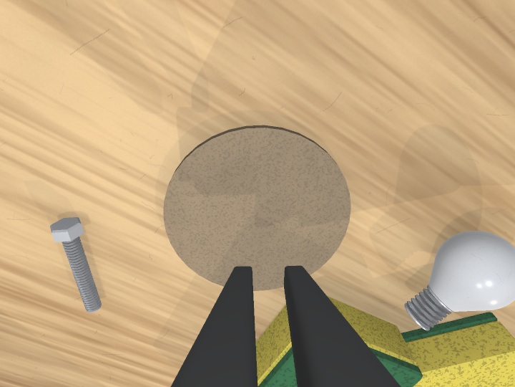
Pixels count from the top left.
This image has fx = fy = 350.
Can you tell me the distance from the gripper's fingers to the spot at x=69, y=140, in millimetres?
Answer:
approx 103 millimetres
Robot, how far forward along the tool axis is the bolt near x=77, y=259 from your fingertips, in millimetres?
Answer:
28 millimetres or so.
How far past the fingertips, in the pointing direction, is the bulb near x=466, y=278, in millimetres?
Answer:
Estimated 9 millimetres.
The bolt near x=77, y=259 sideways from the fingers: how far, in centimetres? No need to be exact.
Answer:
My estimate is 9 centimetres to the left.
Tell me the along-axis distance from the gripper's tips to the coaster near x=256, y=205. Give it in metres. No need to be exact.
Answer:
That'd be 0.03 metres.
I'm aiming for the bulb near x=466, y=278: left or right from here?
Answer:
I'm going with right.
